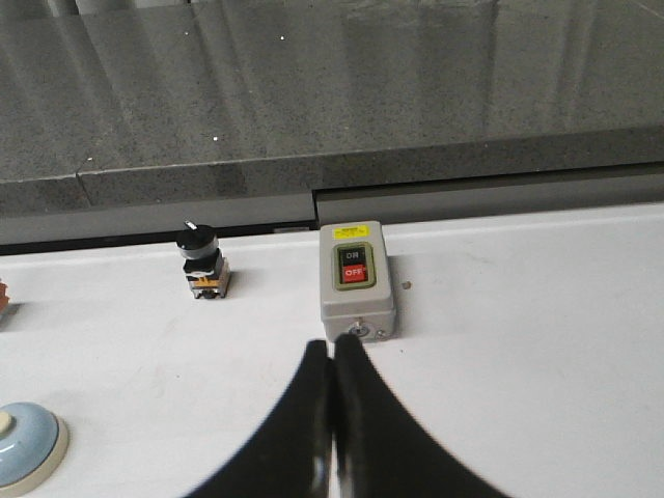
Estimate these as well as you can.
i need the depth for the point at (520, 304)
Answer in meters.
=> 0.436 m
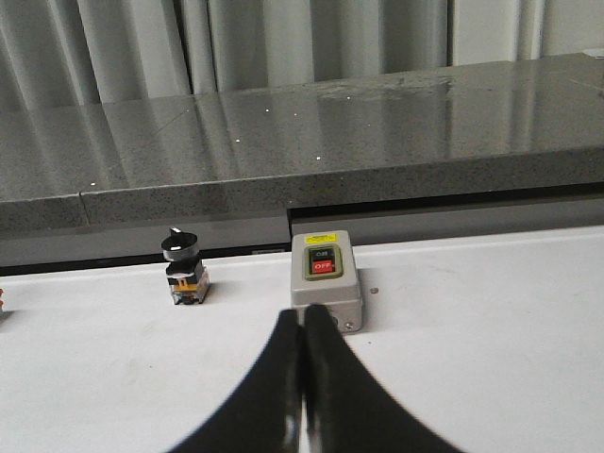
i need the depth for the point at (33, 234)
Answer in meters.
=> 0.540 m
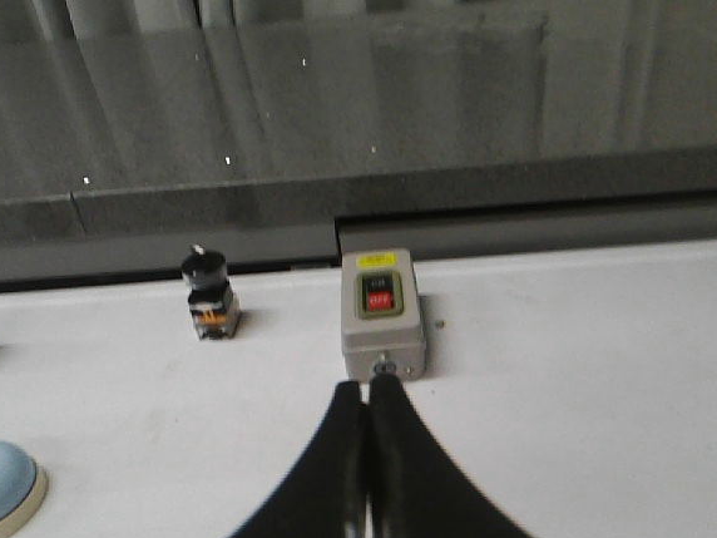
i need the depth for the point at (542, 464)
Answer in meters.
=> 0.377 m
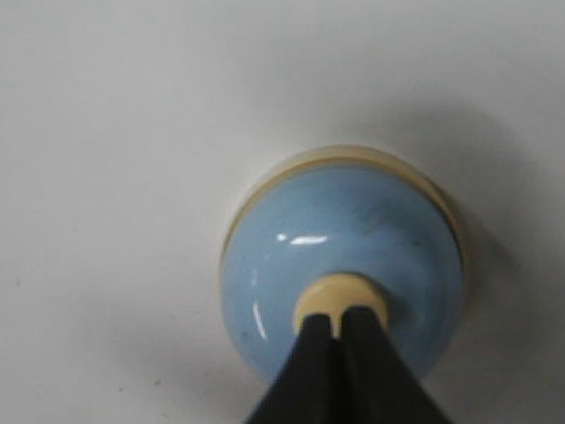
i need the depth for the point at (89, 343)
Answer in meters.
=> 0.197 m
